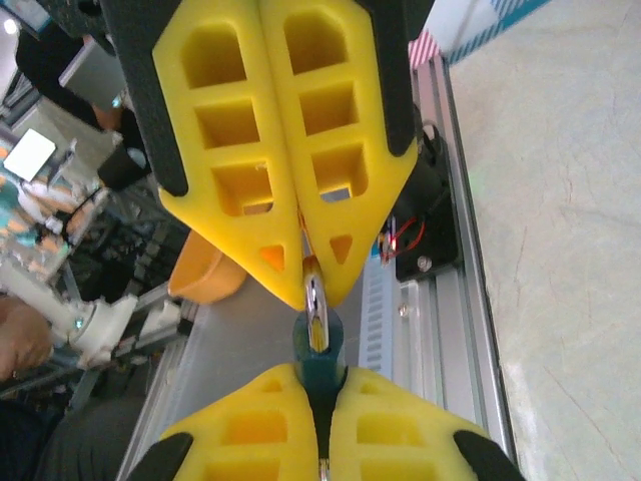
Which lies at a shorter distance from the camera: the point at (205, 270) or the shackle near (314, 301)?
the shackle near (314, 301)
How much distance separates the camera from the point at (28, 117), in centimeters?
roughly 307.1cm
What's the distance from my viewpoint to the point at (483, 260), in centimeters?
roughly 35.3cm
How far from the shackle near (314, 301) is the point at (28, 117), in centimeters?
roughly 388.1cm
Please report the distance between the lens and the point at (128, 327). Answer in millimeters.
roughly 892mm
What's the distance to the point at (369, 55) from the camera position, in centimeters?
roughly 7.1cm
